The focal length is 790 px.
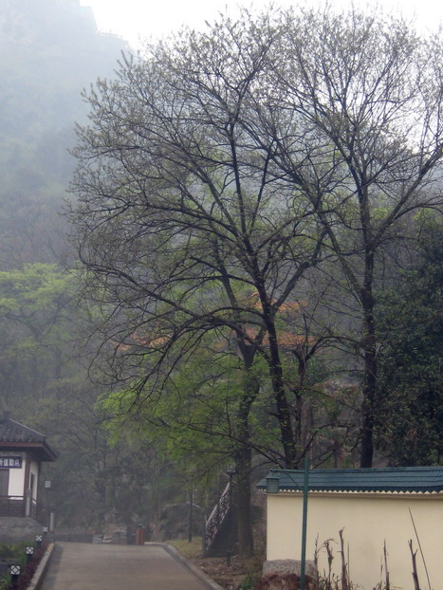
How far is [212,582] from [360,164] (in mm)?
9840

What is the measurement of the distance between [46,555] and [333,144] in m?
13.8

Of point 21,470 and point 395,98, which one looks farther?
point 21,470

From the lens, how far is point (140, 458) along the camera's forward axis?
1553 inches

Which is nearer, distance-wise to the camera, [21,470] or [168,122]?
[168,122]

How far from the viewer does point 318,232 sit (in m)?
17.3

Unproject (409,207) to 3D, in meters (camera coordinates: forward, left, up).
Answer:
(16.70, -3.93, 1.84)

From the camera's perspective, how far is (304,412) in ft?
56.4

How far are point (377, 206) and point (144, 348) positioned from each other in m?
6.39

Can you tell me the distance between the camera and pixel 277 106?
16219mm

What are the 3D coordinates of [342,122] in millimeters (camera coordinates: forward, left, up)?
(16241, -2488, 3537)

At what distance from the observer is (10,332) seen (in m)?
48.4

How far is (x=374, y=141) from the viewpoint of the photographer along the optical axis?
1691 cm

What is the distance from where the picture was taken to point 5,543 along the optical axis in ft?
88.3

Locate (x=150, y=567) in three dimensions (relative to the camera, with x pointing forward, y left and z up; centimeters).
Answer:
(2083, 188, -718)

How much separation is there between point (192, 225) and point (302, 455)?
16.8 feet

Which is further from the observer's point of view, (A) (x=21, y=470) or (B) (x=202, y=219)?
(A) (x=21, y=470)

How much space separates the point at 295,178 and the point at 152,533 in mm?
25296

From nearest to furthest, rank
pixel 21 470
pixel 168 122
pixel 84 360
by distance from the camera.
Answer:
pixel 168 122 < pixel 21 470 < pixel 84 360

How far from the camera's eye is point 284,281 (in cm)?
1921

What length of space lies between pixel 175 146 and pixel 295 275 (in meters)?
4.49

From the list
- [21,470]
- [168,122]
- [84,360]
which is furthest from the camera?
[84,360]

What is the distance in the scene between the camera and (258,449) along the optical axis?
53.5ft
